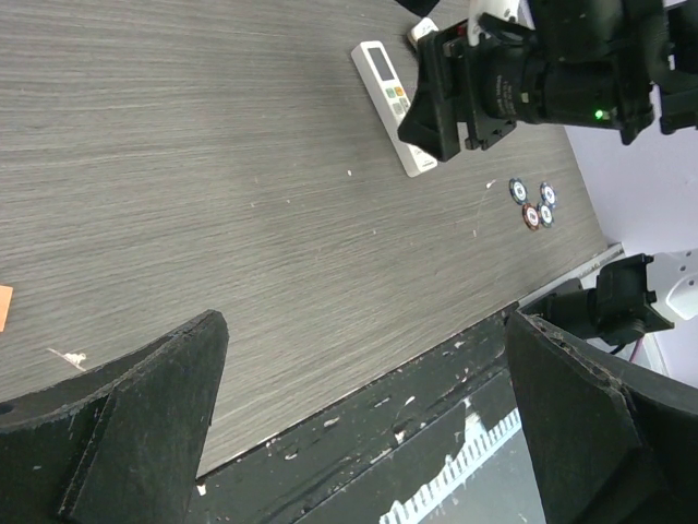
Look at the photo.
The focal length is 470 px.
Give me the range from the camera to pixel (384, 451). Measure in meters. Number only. 0.406
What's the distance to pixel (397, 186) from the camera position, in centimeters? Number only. 50.0
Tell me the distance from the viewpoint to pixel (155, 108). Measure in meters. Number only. 0.363
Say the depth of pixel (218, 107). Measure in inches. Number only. 15.5
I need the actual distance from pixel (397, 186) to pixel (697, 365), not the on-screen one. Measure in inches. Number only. 25.7
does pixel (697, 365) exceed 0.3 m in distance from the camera Yep.
